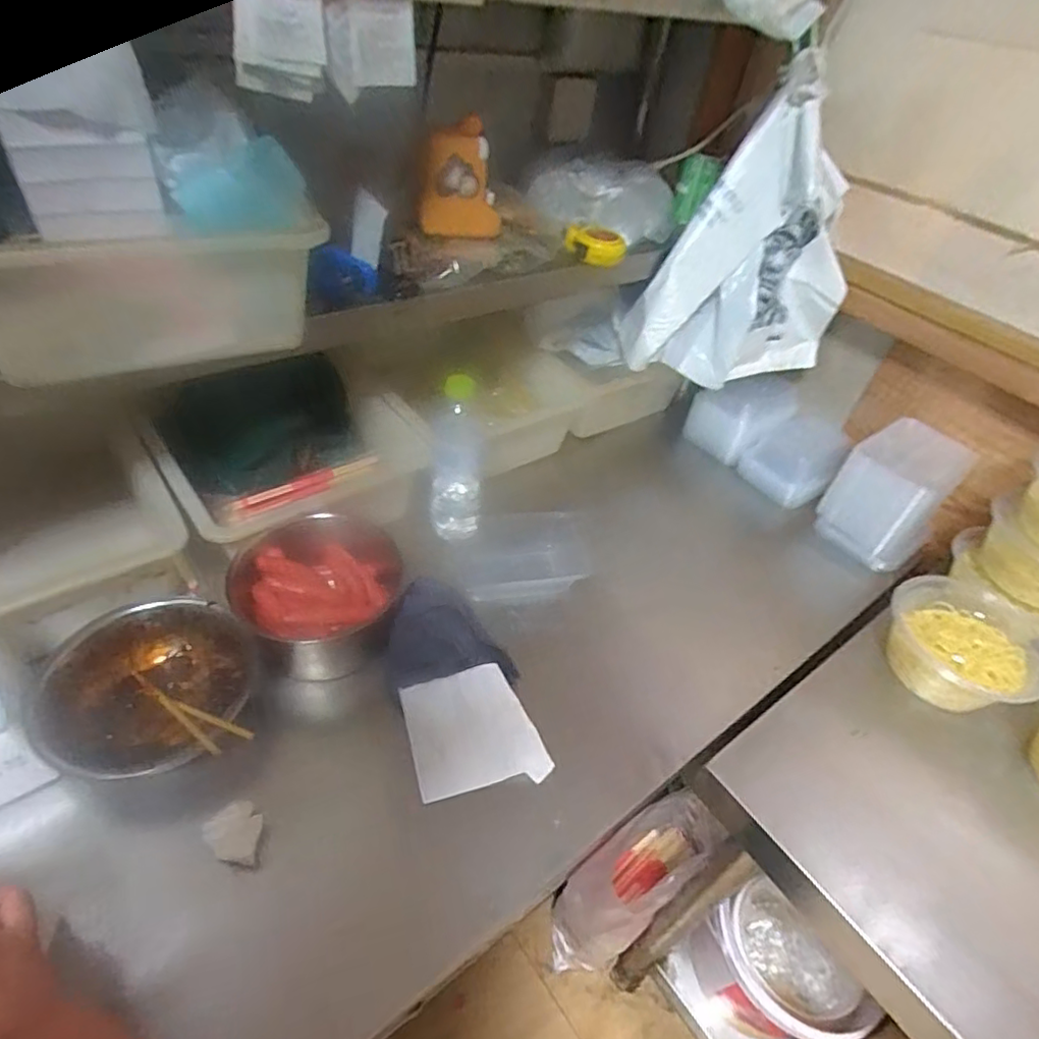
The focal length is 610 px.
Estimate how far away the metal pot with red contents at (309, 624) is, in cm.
67.2
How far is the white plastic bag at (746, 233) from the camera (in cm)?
88.7
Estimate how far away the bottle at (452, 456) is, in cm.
76.3
